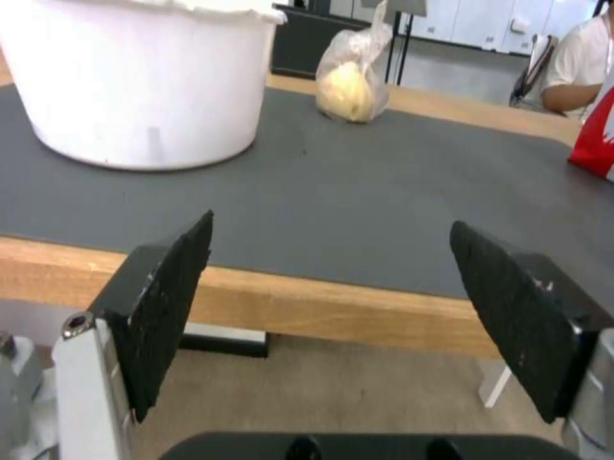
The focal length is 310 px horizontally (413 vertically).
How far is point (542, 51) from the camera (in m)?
1.922
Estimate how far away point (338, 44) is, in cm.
41.5
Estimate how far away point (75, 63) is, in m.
0.208
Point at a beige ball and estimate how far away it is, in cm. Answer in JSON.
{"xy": [344, 96], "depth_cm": 41.6}
